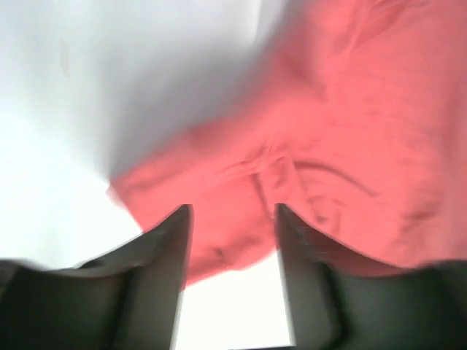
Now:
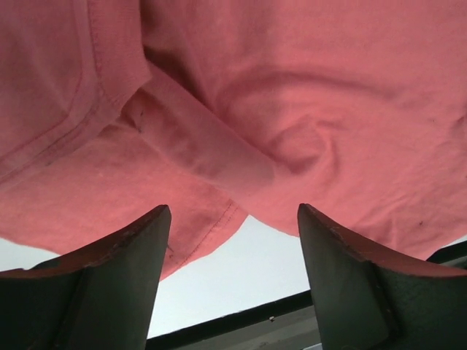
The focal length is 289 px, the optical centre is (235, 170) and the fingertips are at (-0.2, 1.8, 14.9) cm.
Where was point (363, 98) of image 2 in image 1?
[358, 192]
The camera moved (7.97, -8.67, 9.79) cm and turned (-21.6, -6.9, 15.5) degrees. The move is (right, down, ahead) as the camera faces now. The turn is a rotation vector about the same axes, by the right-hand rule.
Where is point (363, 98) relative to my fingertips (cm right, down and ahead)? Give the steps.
In image 1: (358, 192)
Lens distortion: small
Without the rotation = (358, 192) rotated by (21.6, 6.9, -15.5) degrees = (398, 35)
Disparity in y = 35 − 98 = -63 px
Pixels from centre = 35 − 170 = -135 px
Depth = (focal length × move down − pixels from centre × move ahead) / disparity = (289 × (-8.67) − (-135) × 9.79) / (-63) = (-2505.63 − (-1321.65)) / (-63) = -1183.98 / (-63) = 18.8 cm
Right of the camera = (x − centre x) × depth / focal length = (363 − 235) × 18.8 / 289 = 8.3 cm
Down from the camera = (y − centre y) × depth / focal length = (98 − 170) × 18.8 / 289 = -4.7 cm
From the fingertips = (right, down, depth) − fingertips = (8.3, -4.7, 18.8) − (-0.2, 1.8, 14.9) = (8.5, -6.5, 3.9) cm
Between the fingers? no
